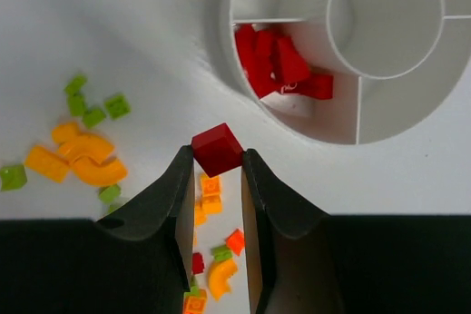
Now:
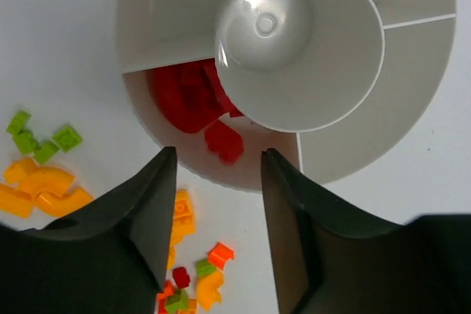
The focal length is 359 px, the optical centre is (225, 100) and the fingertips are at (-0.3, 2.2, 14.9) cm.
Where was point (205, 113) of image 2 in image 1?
[268, 83]
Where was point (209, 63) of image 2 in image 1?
[282, 36]
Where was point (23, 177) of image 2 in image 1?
[66, 139]
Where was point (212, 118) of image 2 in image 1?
[273, 89]
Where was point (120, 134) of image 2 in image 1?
[168, 108]
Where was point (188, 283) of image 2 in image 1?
[202, 269]
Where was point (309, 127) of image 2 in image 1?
[373, 73]
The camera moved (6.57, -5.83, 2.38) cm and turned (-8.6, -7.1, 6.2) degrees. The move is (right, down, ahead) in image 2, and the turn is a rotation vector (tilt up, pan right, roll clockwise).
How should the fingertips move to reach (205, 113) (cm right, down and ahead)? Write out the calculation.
Match in image 1: (268, 83)
Lens distortion: small
Corrected for the turn = (268, 83) rotated by (8.6, 7.1, -6.2) degrees = (310, 20)
Shift in x = 310 − 205 = 105 px
Pixels from centre = 310 − 225 = 85 px
Depth = (focal length × move right − pixels from centre × move ahead) / shift = (359 × 6.57 − 85 × 2.38) / 105 = (2358.63 − 202.3) / 105 = 2156.33 / 105 = 20.5 cm
Right of the camera = (x − centre x) × depth / focal length = (205 − 225) × 20.5 / 359 = -1.1 cm
Down from the camera = (y − centre y) × depth / focal length = (113 − 100) × 20.5 / 359 = 0.7 cm
From the fingertips = (right, down, depth) − fingertips = (-1.1, 0.7, 20.5) − (-0.3, 2.2, 14.9) = (-0.8, -1.5, 5.6) cm
If I closed now, would that point be between the fingertips? no
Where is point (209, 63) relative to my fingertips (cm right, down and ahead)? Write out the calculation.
Match in image 1: (282, 36)
Lens distortion: small
Corrected for the turn = (282, 36) rotated by (8.6, 7.1, -6.2) degrees = (321, -33)
Shift in x = 321 − 209 = 112 px
Pixels from centre = 321 − 225 = 96 px
Depth = (focal length × move right − pixels from centre × move ahead) / shift = (359 × 6.57 − 96 × 2.38) / 112 = (2358.63 − 228.48) / 112 = 2130.15 / 112 = 19.0 cm
Right of the camera = (x − centre x) × depth / focal length = (209 − 225) × 19.0 / 359 = -0.8 cm
Down from the camera = (y − centre y) × depth / focal length = (63 − 100) × 19.0 / 359 = -2.0 cm
From the fingertips = (right, down, depth) − fingertips = (-0.8, -2.0, 19.0) − (-0.3, 2.2, 14.9) = (-0.5, -4.2, 4.1) cm
If I closed now, would that point be between the fingertips? no
